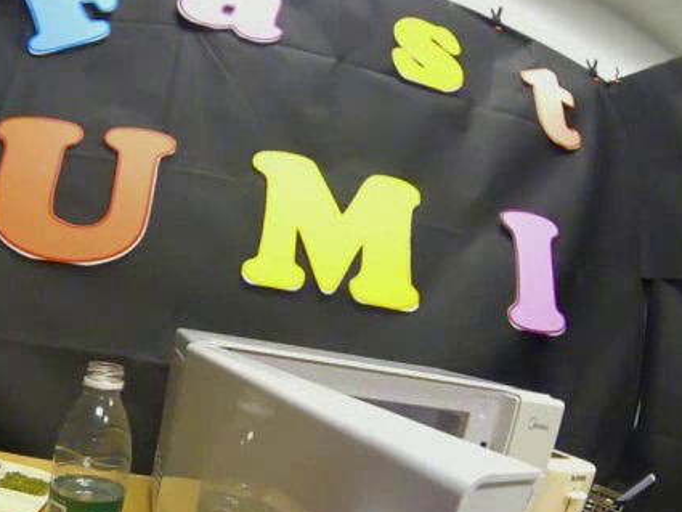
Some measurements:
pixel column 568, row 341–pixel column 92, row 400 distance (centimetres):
105
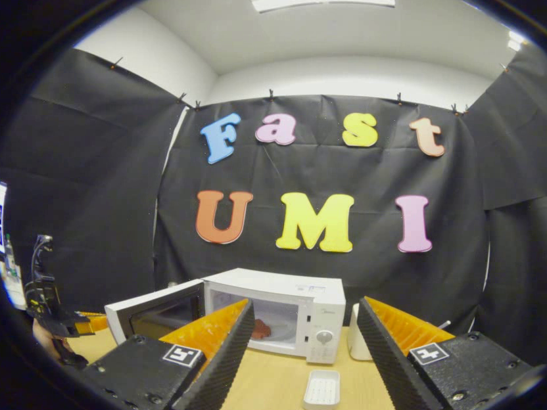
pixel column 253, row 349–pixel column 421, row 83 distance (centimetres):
218
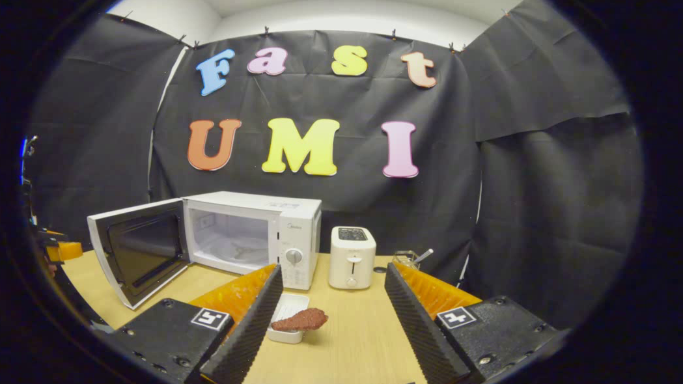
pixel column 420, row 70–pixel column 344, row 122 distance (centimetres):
62
